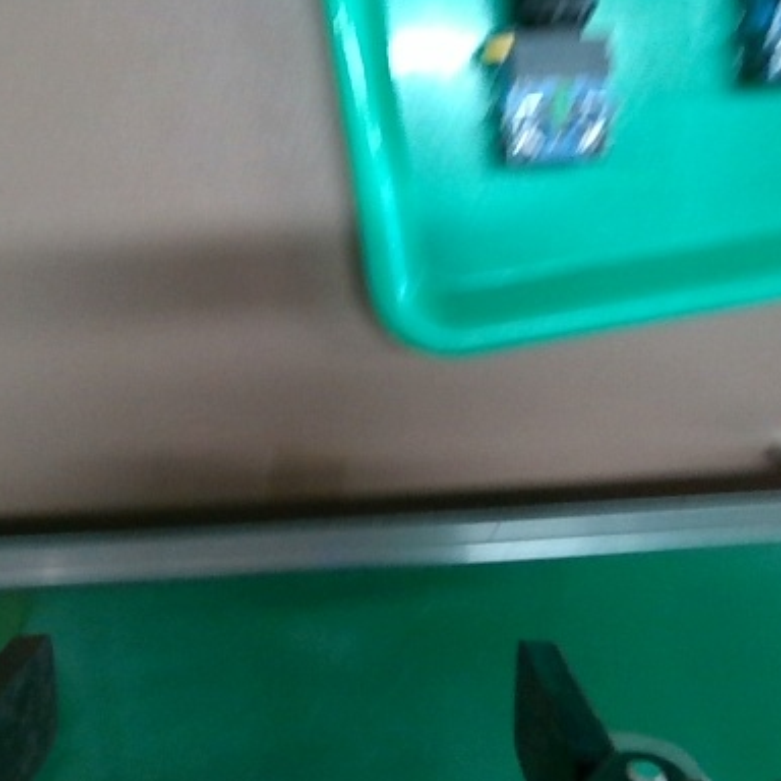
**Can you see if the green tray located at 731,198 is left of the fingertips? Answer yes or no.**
no

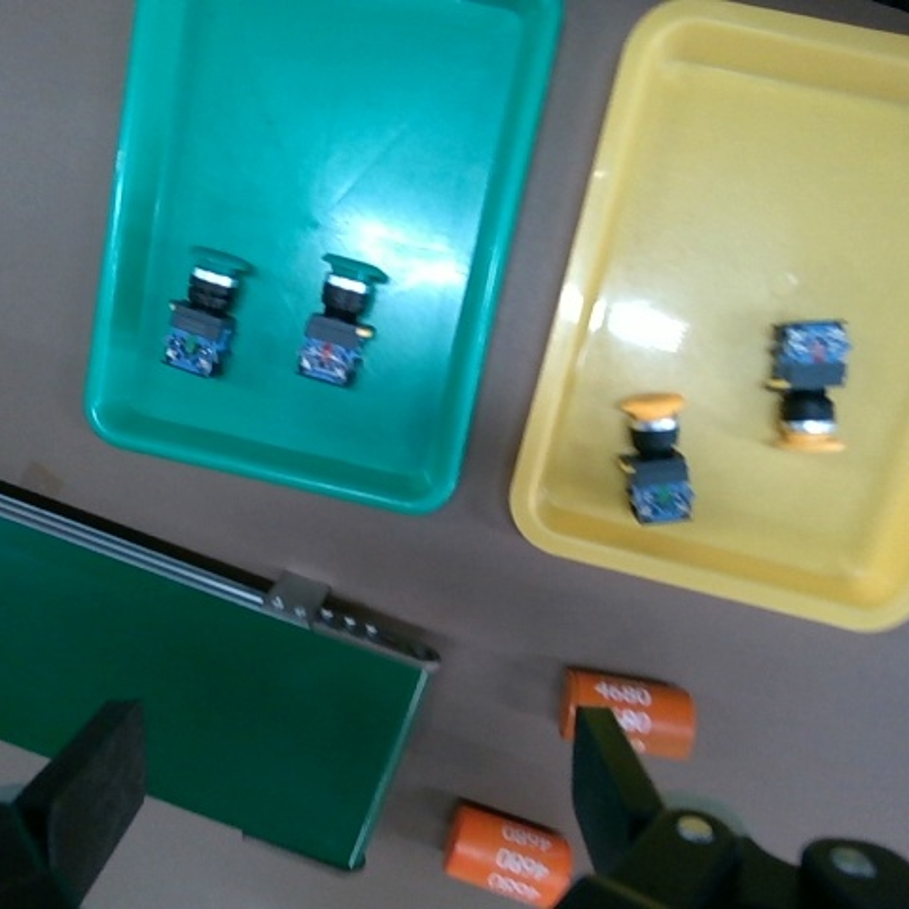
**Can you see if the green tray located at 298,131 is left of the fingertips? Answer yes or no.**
yes

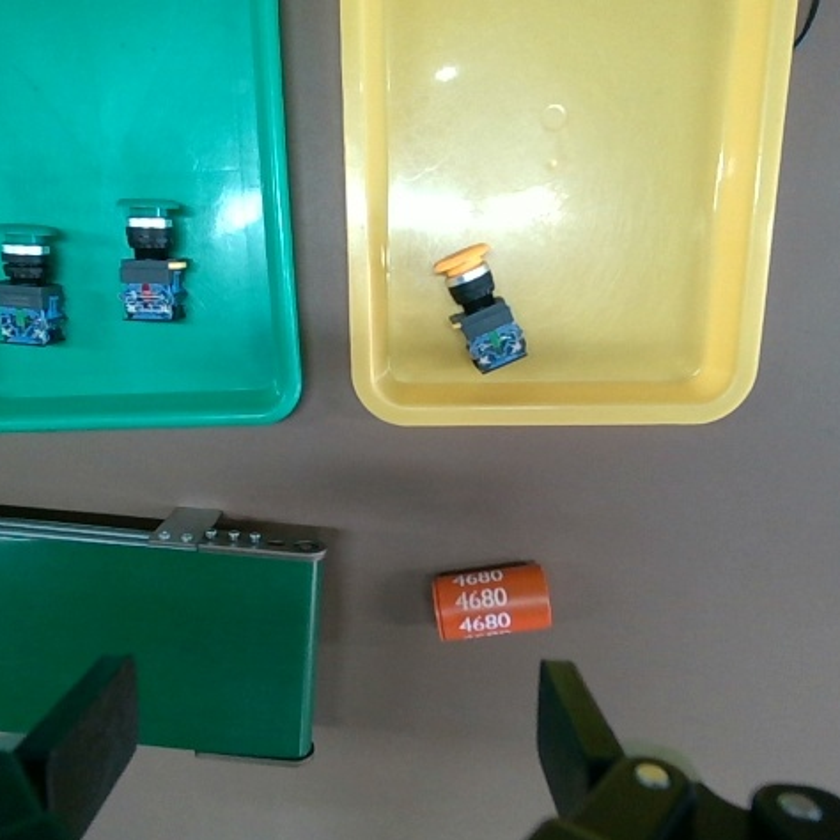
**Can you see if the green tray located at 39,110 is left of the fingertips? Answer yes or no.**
yes

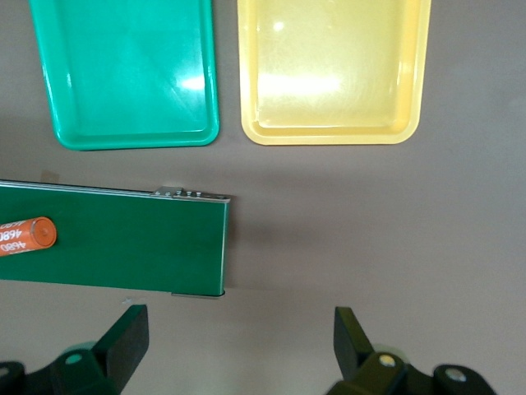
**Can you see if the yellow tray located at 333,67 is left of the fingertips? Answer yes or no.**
no

